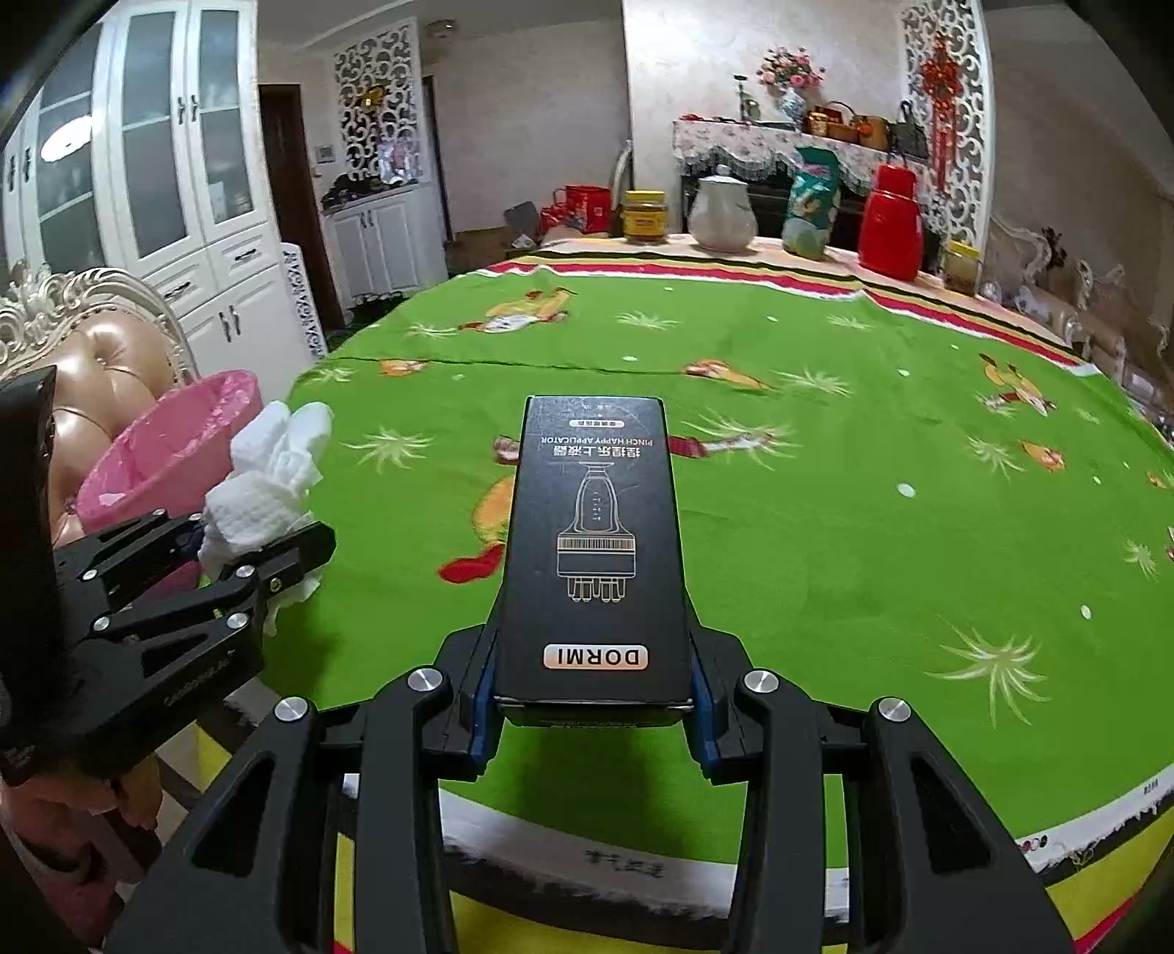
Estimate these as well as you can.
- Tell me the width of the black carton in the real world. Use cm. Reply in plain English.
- I'd estimate 3.7 cm.
